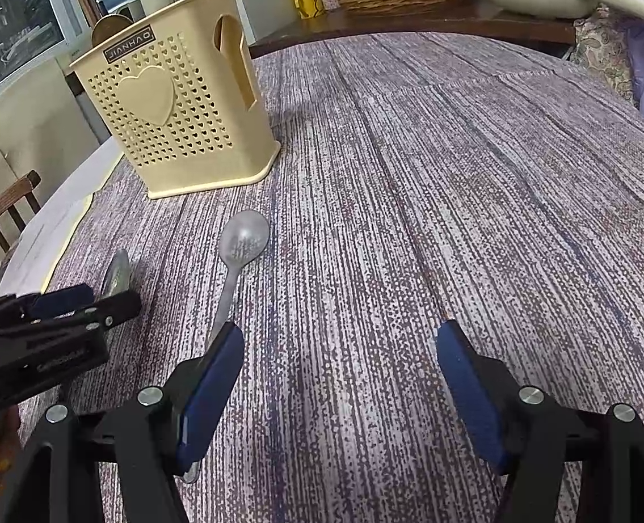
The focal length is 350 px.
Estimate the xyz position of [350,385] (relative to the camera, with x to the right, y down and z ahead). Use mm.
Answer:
(12, 54, 144)

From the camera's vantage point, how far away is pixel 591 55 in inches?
17.23

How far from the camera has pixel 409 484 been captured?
0.356 feet

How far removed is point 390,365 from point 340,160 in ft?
0.562

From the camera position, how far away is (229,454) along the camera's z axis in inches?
5.28

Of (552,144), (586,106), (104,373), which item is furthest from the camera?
(586,106)

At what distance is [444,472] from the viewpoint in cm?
10.8

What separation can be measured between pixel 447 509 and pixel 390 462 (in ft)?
0.099

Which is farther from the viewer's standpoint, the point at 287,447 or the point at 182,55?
the point at 182,55

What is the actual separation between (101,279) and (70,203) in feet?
0.737

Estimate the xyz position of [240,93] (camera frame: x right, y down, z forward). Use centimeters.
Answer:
(-6.2, -12.3, 23.3)

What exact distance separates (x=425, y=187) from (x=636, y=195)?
15.2 centimetres

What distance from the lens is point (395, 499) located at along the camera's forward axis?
10.6 centimetres

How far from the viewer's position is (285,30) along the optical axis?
0.818 metres

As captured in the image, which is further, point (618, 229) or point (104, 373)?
point (104, 373)

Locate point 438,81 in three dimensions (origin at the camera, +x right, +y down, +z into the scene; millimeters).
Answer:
(124, -193, 325)

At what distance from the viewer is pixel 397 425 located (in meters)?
0.126

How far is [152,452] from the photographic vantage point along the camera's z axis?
5.9 centimetres

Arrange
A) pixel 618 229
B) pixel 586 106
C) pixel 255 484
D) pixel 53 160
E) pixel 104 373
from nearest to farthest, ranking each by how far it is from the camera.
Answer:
pixel 255 484
pixel 618 229
pixel 104 373
pixel 586 106
pixel 53 160

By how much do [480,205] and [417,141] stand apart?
0.298 feet

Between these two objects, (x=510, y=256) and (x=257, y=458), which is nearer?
(x=257, y=458)

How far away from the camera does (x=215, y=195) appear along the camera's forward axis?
277 mm

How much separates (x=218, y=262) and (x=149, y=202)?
0.145 m
